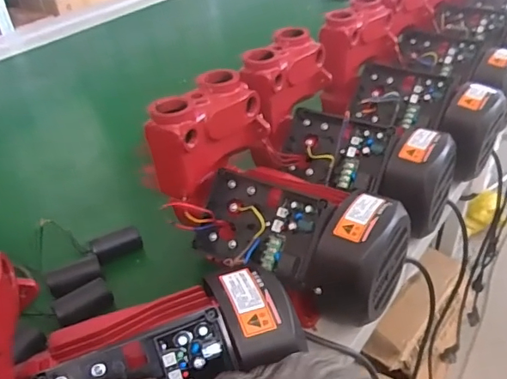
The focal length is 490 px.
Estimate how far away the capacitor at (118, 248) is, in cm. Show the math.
Endpoints: (90, 252), (139, 232)
Real size: about 6.4 cm
Size in the image = sqrt((139 - 90)^2 + (252 - 232)^2) = 53 px
Depth = focal length * real size / size in the image = 490 * 6.4 / 53 = 59.2 cm
